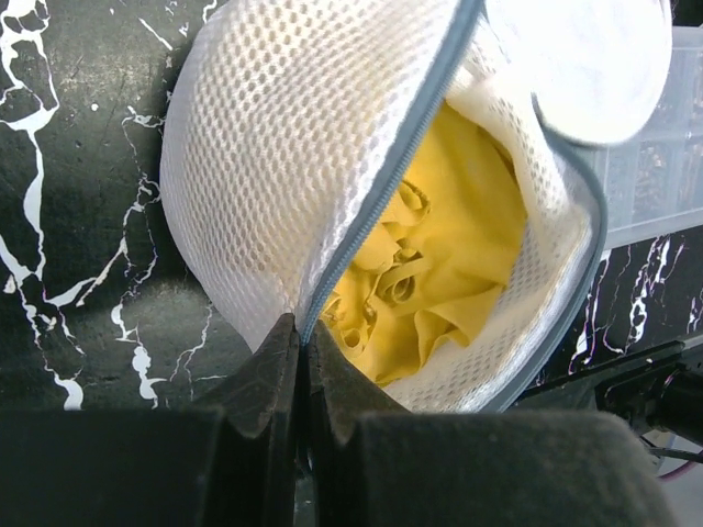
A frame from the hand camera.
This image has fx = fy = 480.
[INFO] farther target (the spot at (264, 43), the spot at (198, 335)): The spot at (198, 335)
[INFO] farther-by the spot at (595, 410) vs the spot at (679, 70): 0.120 m
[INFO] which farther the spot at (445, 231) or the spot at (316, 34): The spot at (445, 231)
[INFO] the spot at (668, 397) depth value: 0.465 m
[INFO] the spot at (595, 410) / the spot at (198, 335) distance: 0.374 m
